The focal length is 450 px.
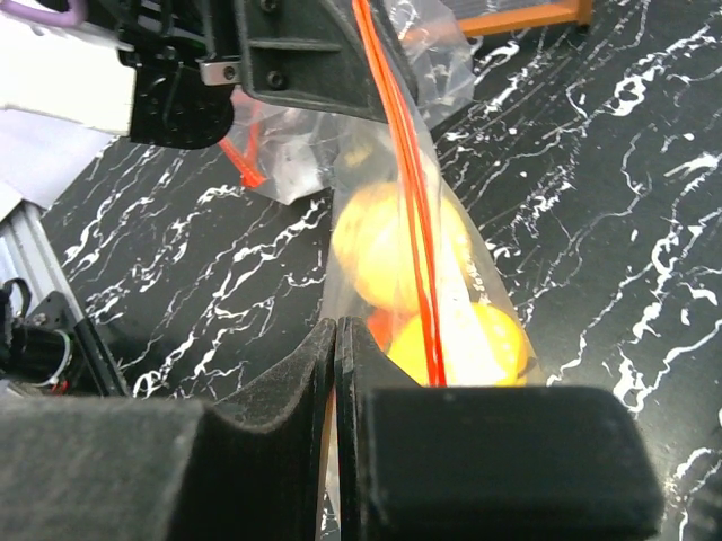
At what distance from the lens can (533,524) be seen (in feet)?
0.094

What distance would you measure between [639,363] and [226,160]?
1.554 feet

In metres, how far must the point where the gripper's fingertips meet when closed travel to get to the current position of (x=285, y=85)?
0.119

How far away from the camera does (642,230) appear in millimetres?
335

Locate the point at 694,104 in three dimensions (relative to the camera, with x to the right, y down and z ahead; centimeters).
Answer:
(27.0, -13.8, 35.6)

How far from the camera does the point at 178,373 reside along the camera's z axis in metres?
0.449

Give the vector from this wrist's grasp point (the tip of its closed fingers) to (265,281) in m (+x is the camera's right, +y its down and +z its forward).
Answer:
(-0.089, -0.010, 0.302)

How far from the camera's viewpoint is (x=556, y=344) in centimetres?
32.9

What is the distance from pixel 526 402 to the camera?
1.33 inches

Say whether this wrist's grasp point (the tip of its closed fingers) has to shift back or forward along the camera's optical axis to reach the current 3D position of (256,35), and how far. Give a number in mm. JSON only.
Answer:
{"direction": "forward", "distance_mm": 38}

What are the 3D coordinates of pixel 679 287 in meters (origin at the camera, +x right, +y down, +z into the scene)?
(0.226, 0.009, 0.312)

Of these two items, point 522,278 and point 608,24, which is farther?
point 608,24

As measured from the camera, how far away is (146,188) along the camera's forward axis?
58.1 centimetres

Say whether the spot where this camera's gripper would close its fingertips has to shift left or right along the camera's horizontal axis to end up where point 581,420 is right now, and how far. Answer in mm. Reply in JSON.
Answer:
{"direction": "right", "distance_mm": 25}

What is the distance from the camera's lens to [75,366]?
0.500 m

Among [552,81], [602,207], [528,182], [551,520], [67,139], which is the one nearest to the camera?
[551,520]

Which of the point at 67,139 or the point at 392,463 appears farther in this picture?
the point at 67,139

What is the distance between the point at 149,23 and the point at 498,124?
300mm

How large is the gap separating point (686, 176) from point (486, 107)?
0.180 meters

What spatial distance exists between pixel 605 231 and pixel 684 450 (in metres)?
0.161

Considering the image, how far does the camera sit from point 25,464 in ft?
0.098

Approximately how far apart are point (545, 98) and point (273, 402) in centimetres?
42.4

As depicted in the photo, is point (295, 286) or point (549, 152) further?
point (295, 286)

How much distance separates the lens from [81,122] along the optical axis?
27.1cm

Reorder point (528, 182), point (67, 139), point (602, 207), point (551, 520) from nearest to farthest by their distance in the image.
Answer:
point (551, 520) → point (602, 207) → point (528, 182) → point (67, 139)

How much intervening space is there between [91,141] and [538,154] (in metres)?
0.637

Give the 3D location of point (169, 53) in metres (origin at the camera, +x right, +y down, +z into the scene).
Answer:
(-0.113, -0.131, 0.260)
